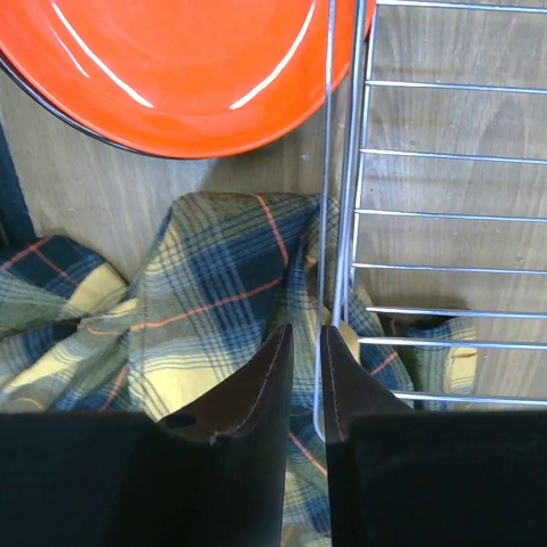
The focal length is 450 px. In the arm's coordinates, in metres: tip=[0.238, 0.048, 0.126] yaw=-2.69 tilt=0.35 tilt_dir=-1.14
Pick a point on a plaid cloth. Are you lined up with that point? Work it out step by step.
Plaid cloth: at (56, 335)
Spot straight below the gripper: (309, 254)
Error right in the image ≈ -0.149 m
Error up in the image ≈ -0.064 m
Image right, in the arm's axes = (cos(yaw), sin(yaw)) = (cos(-2.69), sin(-2.69)) = (-0.900, -0.436)
Image up, in the arm's axes = (-sin(yaw), cos(yaw)) = (0.436, -0.900)
Move = error right × image right + error up × image up = -0.149 × (-0.900, -0.436) + (-0.064) × (0.436, -0.900) = (0.106, 0.123) m
New position = tip + move = (0.238, 0.048) + (0.106, 0.123) = (0.344, 0.171) m
Distance to move = √(0.106² + 0.123²) = 0.162 m
Lined up (within 0.02 m)? 0.162 ≥ 0.02, so no
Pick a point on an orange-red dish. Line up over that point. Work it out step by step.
Orange-red dish: at (176, 79)
Spot straight below the gripper: (309, 254)
Error right in the image ≈ -0.057 m
Error up in the image ≈ 0.070 m
Image right, in the arm's axes = (cos(yaw), sin(yaw)) = (cos(-2.69), sin(-2.69)) = (-0.900, -0.436)
Image up, in the arm's axes = (-sin(yaw), cos(yaw)) = (0.436, -0.900)
Move = error right × image right + error up × image up = -0.057 × (-0.900, -0.436) + 0.070 × (0.436, -0.900) = (0.082, -0.038) m
New position = tip + move = (0.238, 0.048) + (0.082, -0.038) = (0.320, 0.010) m
Distance to move = √(0.082² + (-0.038)²) = 0.090 m
Already lined up (within 0.02 m)? 0.090 ≥ 0.02, so no
